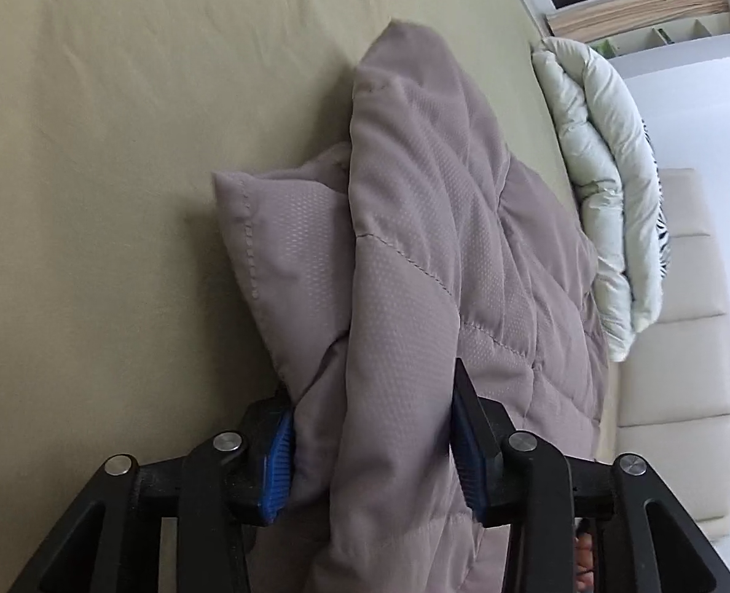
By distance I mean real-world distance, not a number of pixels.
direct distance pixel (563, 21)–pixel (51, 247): 331 cm
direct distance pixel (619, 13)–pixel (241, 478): 337 cm
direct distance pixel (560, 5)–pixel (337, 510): 344 cm
